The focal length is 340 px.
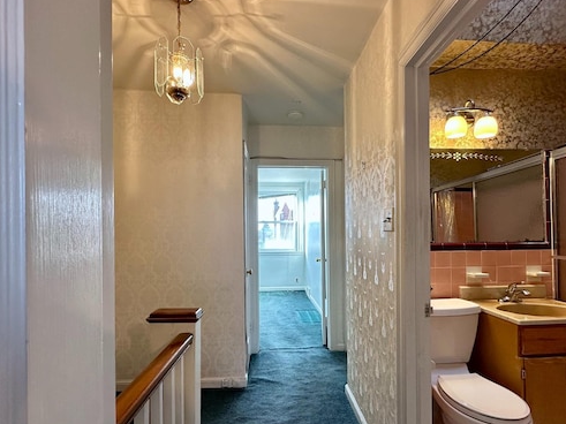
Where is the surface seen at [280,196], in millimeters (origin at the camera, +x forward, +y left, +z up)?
(8098, 48, 352)

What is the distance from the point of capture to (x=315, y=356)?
3439 millimetres

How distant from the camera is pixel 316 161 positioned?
3704mm

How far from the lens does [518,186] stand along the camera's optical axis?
8.05ft

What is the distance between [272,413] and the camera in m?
2.35

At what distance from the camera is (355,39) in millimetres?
2130

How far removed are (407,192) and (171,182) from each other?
2.08m

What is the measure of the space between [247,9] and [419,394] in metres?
2.09

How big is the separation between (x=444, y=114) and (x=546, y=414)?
194 cm

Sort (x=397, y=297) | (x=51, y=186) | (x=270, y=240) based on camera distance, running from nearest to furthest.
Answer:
(x=51, y=186) < (x=397, y=297) < (x=270, y=240)

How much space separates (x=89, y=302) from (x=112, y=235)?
136 millimetres

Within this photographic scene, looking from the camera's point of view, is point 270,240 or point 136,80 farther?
point 270,240

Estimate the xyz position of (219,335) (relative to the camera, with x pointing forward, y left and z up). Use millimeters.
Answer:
(2862, 543, -1070)

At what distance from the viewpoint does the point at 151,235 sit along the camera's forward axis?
291cm

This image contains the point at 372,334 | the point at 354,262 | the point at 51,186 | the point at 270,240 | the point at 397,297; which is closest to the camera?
the point at 51,186

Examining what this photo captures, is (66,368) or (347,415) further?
(347,415)

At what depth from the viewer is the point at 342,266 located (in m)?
3.70

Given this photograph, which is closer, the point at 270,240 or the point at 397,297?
the point at 397,297

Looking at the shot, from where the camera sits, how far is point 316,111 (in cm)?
326

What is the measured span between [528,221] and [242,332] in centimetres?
237

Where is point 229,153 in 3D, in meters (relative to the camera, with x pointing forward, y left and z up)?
(2.97, 0.45, 0.49)

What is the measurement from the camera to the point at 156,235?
2919 millimetres

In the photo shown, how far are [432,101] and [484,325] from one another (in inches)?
60.6
